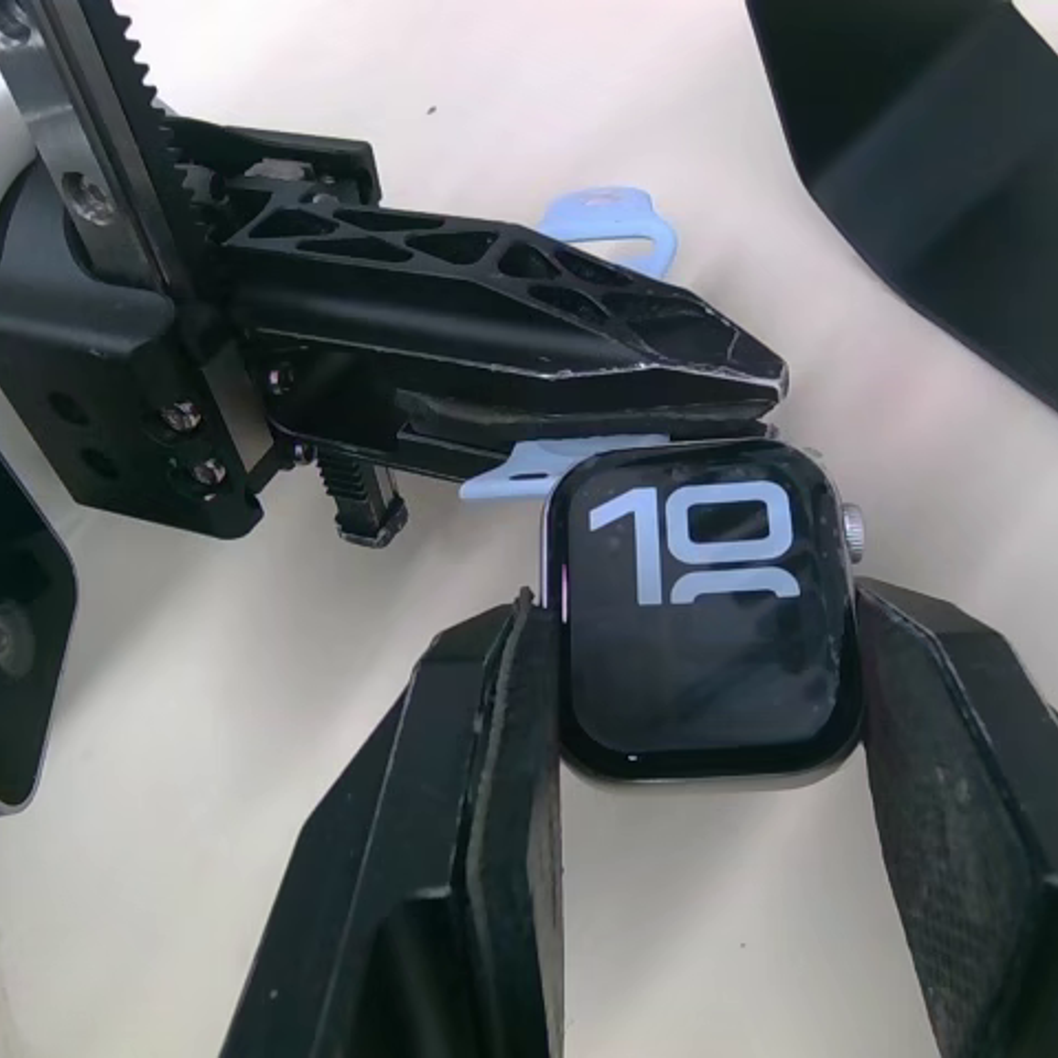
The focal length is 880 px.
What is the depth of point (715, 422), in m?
0.118
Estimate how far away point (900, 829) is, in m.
0.081
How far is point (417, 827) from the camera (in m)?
0.061
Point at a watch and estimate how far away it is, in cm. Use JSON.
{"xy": [708, 609], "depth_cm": 9.7}
